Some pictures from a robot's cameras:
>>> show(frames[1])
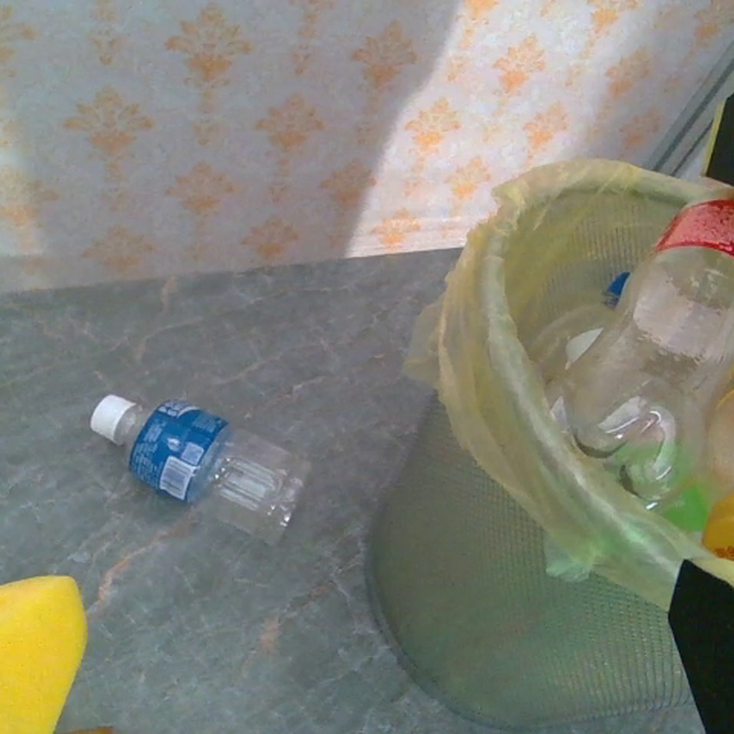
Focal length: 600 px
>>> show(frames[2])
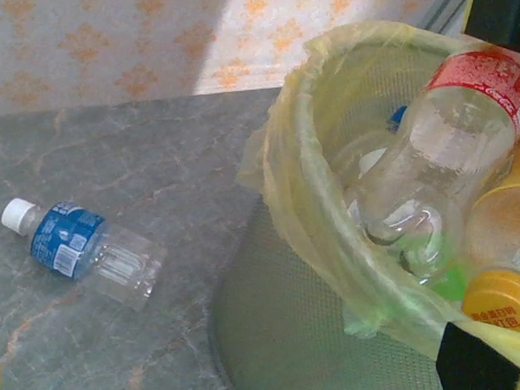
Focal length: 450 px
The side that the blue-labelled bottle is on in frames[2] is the left.
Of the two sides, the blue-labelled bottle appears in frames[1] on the left.
